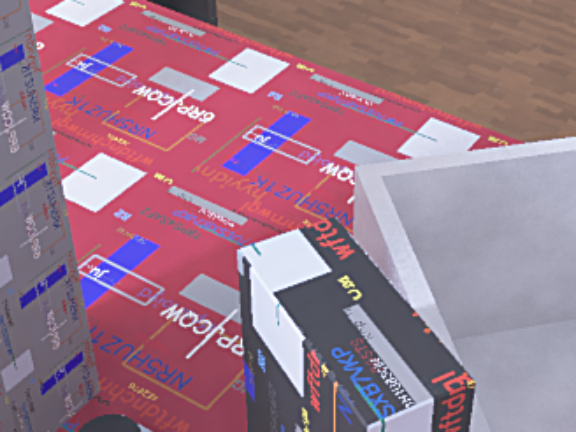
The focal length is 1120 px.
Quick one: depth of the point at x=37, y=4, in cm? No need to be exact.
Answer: Roughly 87 cm from the viewpoint.
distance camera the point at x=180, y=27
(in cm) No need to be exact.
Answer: Its depth is about 84 cm.
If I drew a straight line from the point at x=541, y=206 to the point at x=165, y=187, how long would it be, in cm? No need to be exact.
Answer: Straight line: 25 cm.
